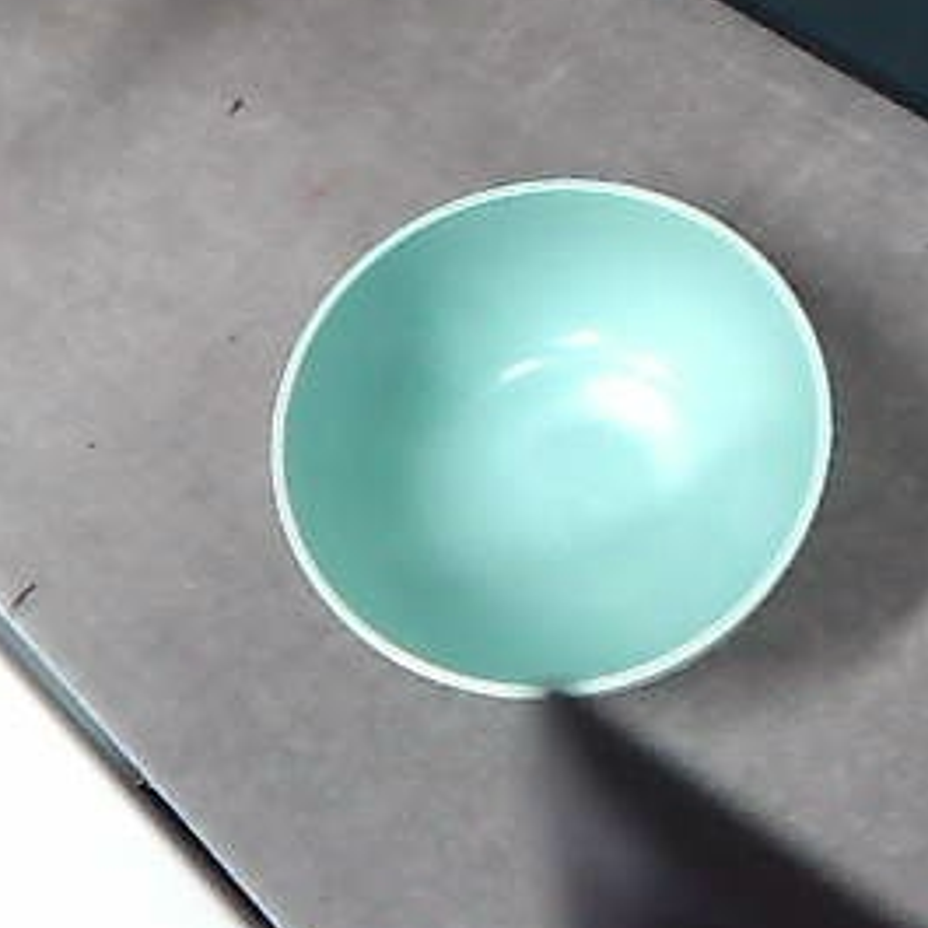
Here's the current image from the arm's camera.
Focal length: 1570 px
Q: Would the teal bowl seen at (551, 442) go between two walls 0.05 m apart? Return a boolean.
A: False
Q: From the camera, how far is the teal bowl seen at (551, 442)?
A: It's roughly 0.391 m from the lens.
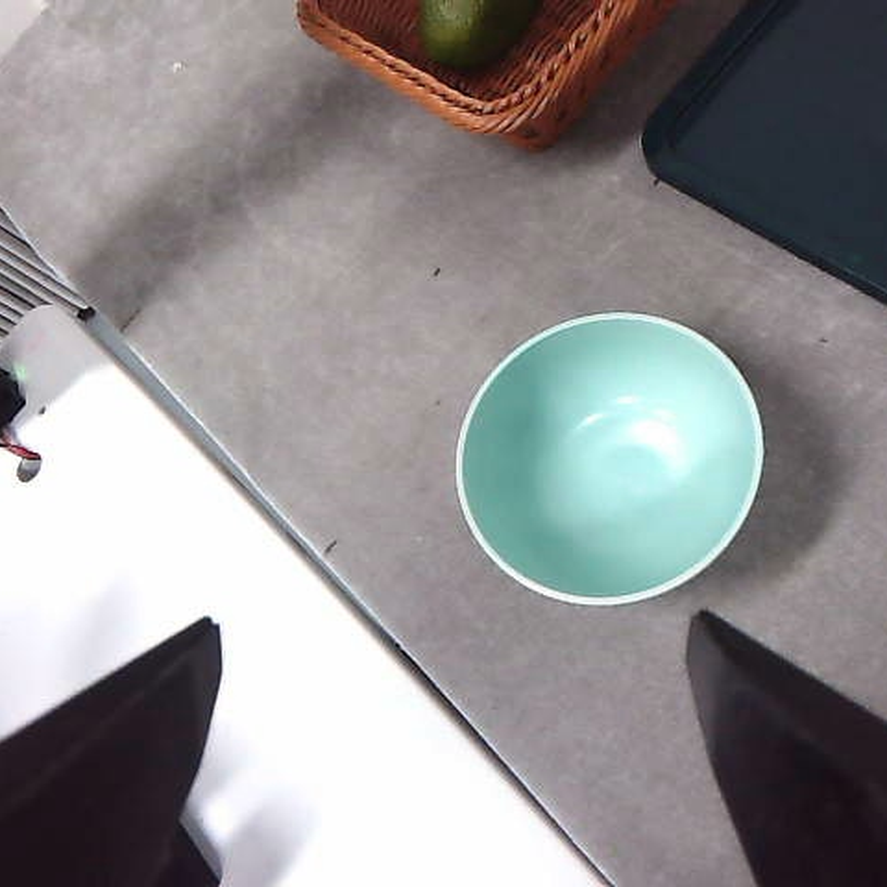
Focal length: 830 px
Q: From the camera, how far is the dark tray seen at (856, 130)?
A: It's roughly 0.385 m from the lens.
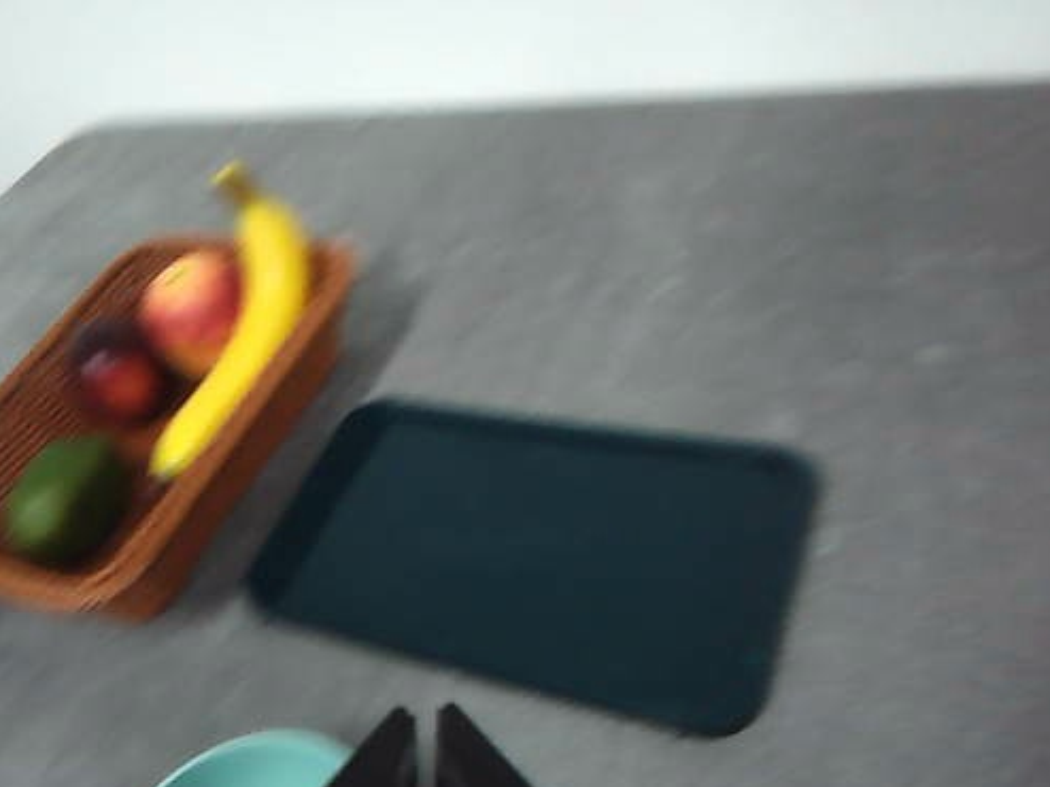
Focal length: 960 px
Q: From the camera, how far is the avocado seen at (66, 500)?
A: It's roughly 0.518 m from the lens.
